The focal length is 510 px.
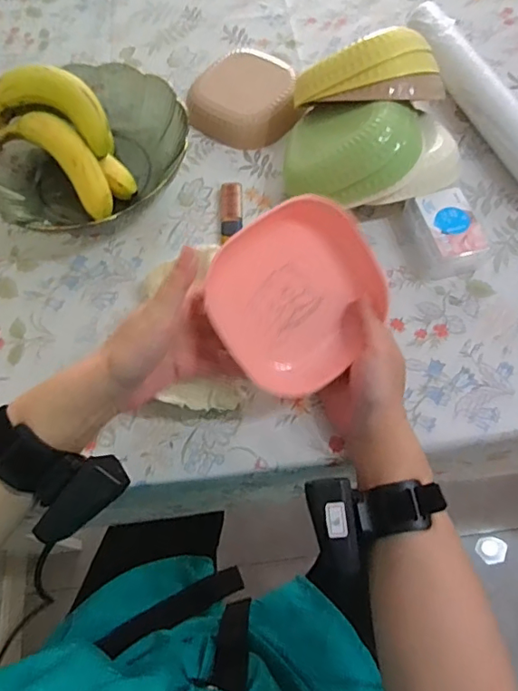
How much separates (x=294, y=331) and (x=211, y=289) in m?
0.087

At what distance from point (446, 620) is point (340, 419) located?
0.162 meters

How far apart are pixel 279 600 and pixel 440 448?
30.1cm

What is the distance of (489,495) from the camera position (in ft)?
3.688

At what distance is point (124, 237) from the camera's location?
1.864 feet

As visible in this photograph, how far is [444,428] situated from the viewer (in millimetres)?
452

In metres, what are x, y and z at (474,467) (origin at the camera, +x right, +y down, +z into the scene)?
(0.235, 0.133, 0.559)

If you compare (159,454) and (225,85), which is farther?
(225,85)

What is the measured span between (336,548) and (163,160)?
1.523 ft

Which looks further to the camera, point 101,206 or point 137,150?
point 137,150

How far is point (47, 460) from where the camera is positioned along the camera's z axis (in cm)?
35.9

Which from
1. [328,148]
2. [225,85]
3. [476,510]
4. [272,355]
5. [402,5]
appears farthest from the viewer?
[476,510]

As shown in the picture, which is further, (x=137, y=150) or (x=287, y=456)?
(x=137, y=150)

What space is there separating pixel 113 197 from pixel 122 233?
1.59 inches

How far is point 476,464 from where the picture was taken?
1.810 ft

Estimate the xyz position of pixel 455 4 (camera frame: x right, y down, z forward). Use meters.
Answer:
(0.275, -0.475, 0.714)

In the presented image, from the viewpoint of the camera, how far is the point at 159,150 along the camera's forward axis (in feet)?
1.993

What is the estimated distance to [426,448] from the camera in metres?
0.452

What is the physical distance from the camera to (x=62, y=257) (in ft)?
1.839

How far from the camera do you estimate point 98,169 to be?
21.38 inches

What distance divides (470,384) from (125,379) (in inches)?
12.16

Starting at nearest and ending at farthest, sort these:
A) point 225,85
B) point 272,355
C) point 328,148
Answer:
point 272,355
point 328,148
point 225,85

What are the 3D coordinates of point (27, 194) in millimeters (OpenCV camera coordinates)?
(-276, -180, 609)
